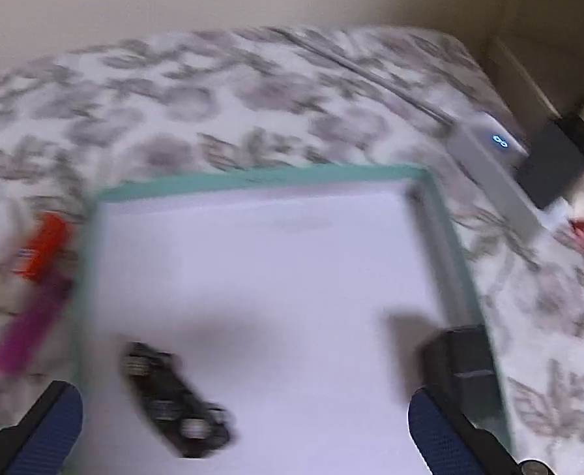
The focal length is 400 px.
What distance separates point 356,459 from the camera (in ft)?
0.63

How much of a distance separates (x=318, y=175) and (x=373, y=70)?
18.6cm

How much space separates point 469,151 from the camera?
0.31 meters

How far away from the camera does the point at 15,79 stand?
36.8 cm

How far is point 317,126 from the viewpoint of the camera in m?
0.33

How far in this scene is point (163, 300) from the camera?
9.26 inches

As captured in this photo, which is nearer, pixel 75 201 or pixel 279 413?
pixel 279 413

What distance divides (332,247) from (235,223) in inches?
2.61

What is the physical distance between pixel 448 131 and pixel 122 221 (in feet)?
0.94

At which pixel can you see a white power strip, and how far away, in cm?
(493, 174), 29.0 cm

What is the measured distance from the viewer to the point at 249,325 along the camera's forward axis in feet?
0.76

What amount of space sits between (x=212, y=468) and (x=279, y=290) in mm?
113

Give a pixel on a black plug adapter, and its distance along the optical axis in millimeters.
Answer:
(460, 367), 185 millimeters

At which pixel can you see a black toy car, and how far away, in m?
(176, 406), 0.173 m

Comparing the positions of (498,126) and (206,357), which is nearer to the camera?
(206,357)

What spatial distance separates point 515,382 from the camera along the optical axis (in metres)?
0.22

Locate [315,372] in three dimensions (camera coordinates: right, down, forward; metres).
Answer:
(0.015, 0.076, 0.218)

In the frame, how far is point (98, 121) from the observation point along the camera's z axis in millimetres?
322

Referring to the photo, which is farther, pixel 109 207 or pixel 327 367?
pixel 109 207

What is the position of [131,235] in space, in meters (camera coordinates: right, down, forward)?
(-0.109, -0.003, 0.258)
